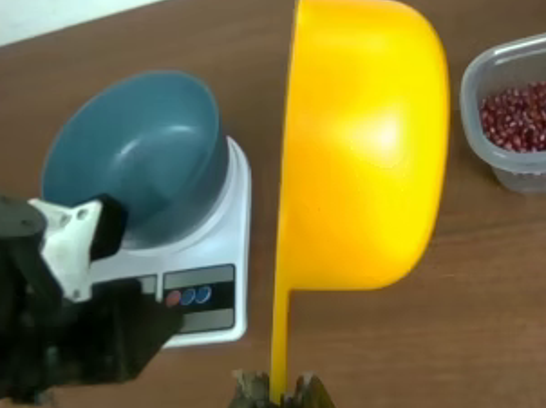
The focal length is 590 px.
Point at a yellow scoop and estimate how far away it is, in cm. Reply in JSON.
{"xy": [364, 136], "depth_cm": 9.4}
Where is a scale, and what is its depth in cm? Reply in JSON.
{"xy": [188, 271], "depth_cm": 50.7}
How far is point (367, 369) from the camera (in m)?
0.435
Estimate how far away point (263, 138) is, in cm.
59.3
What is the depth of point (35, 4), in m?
0.797
